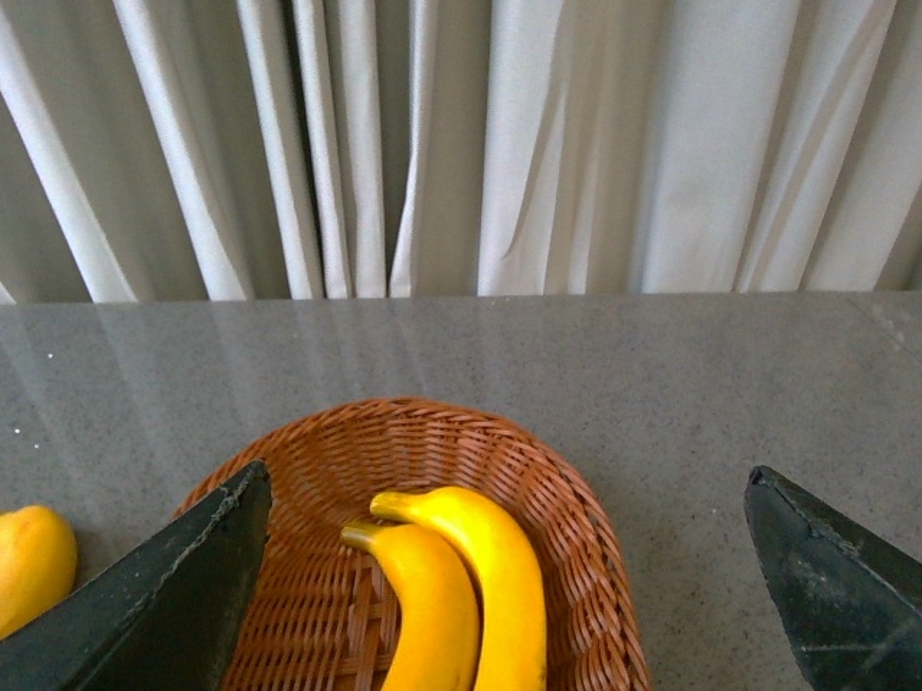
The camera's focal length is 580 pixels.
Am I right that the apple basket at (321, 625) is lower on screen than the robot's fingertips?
Yes.
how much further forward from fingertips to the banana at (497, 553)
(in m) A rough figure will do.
Close to 0.13 m.
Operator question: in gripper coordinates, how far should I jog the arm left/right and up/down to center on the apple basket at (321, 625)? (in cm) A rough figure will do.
Shift 8 cm left and 21 cm down.
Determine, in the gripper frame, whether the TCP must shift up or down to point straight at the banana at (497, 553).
It's down.
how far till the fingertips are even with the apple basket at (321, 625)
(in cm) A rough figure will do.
Around 12 cm to go.
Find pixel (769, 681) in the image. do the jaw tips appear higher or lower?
The jaw tips are higher in the image.
